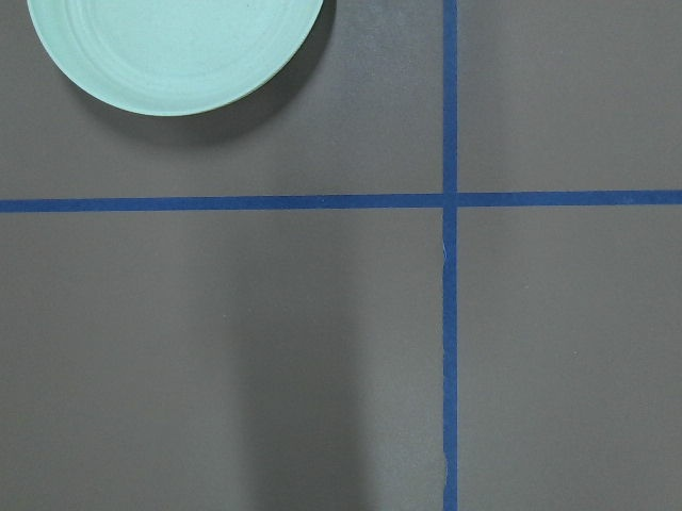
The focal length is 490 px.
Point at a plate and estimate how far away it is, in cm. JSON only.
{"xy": [155, 58], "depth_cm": 37.3}
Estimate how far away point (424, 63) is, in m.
0.361
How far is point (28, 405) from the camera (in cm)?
38.8
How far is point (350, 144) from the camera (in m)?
0.365
